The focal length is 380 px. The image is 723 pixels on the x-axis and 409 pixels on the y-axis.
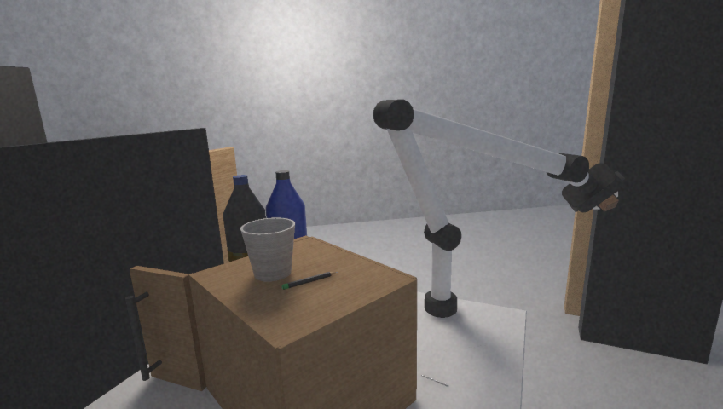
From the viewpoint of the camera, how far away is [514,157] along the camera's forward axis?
751 millimetres

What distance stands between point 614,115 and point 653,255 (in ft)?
1.928

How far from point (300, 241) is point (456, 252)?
2.244 metres

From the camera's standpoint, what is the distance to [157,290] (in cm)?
60.5

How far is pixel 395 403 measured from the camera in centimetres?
56.4

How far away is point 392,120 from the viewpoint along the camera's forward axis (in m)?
0.673

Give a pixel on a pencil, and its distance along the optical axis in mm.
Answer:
[307, 279], 544 mm

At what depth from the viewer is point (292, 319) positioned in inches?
17.92

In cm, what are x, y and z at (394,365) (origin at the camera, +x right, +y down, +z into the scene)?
(4.7, 22.9, 54.6)

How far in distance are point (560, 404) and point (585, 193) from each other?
3.042 ft

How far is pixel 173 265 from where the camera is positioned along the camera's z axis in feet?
3.397

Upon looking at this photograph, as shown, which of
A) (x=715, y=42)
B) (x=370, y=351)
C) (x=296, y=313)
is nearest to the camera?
(x=296, y=313)

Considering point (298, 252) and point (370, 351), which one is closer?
point (370, 351)

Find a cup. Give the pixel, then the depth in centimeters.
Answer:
(269, 247), 53.4 centimeters

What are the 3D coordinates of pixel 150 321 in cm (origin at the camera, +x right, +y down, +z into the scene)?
(-34.7, 19.3, 63.1)

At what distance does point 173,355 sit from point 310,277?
0.290 m

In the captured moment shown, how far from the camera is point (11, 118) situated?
2030 millimetres

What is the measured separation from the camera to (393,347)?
0.537 m

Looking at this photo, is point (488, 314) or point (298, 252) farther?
point (488, 314)
